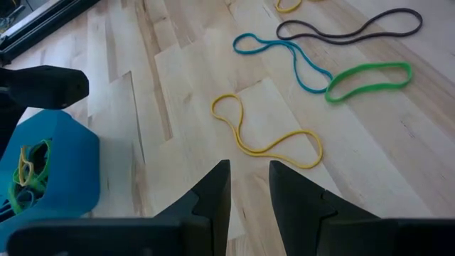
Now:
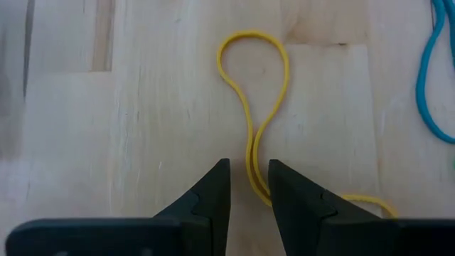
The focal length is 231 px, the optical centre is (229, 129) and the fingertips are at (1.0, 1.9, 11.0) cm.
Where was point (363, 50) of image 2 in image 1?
[268, 79]
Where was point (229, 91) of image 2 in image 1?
[221, 123]
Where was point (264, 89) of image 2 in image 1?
[234, 114]
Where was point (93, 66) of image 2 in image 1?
[165, 138]
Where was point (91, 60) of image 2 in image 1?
[165, 137]
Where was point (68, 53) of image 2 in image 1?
[156, 139]
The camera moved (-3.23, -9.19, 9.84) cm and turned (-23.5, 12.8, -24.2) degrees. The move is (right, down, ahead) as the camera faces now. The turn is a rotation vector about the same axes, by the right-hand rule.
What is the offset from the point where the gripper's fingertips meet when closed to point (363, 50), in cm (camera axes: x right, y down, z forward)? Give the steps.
In image 1: (268, 79)
Lens distortion: small
Without the rotation = (268, 79) rotated by (23.5, -12.8, 24.2) degrees = (261, -17)
Disparity in x = 261 - 363 = -102 px
Pixels from centre = 261 - 229 = 32 px
Depth = (focal length * move right - pixels from centre * move ahead) / disparity = (231 * (-3.23) - 32 * 9.84) / (-102) = (-746.13 - 314.88) / (-102) = -1061.01 / (-102) = 10.4 cm
Right of the camera = (x - centre x) * depth / focal length = (363 - 229) * 10.4 / 231 = 6.0 cm
Down from the camera = (y - centre y) * depth / focal length = (50 - 129) * 10.4 / 231 = -3.6 cm
Offset = (right, down, depth) - fingertips = (6.0, -3.6, 10.4) - (1.0, 1.9, 11.0) = (5.0, -5.5, -0.6) cm
Is that point where the fingertips would close? no
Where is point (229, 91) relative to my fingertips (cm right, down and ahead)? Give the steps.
In image 1: (221, 123)
Lens distortion: small
Without the rotation = (221, 123) rotated by (23.5, -12.8, 24.2) degrees = (191, 7)
Disparity in y = 7 - 91 = -84 px
Pixels from centre = 7 - 129 = -122 px
Depth = (focal length * move down - pixels from centre * move ahead) / disparity = (231 * (-9.19) - (-122) * 9.84) / (-84) = (-2122.89 - (-1200.48)) / (-84) = -922.41 / (-84) = 11.0 cm
Right of the camera = (x - centre x) * depth / focal length = (229 - 229) * 11.0 / 231 = 0.0 cm
Down from the camera = (y - centre y) * depth / focal length = (91 - 129) * 11.0 / 231 = -1.8 cm
Offset = (right, down, depth) - fingertips = (0.0, -1.8, 11.0) - (1.0, 1.9, 11.0) = (-1.0, -3.7, 0.0) cm
Is that point where the fingertips would close? no
